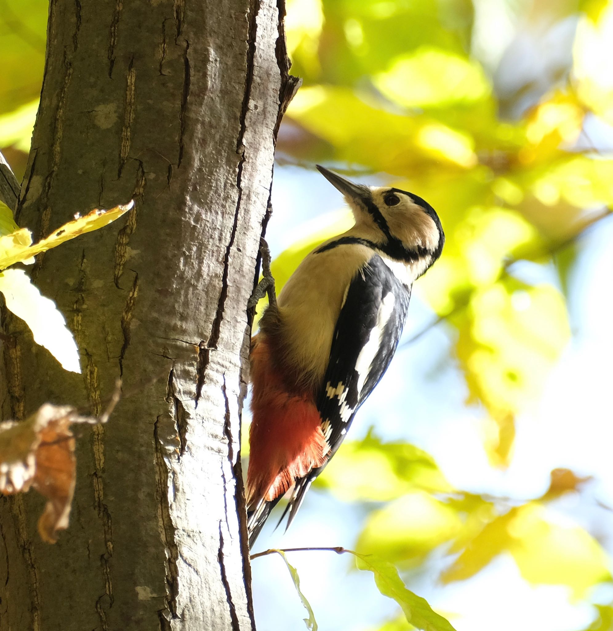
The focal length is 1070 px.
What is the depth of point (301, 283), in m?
0.59
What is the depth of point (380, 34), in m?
0.52
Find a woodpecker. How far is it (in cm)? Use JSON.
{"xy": [331, 339], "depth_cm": 58.7}
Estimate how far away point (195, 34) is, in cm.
41.0
